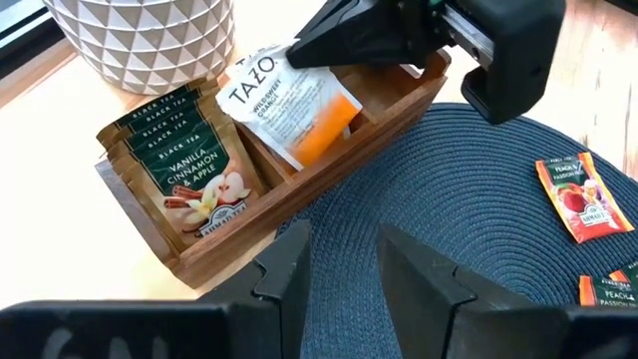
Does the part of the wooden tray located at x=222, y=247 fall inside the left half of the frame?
Yes
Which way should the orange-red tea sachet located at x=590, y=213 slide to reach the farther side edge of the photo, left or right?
Left
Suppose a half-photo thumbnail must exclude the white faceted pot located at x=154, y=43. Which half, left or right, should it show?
Right
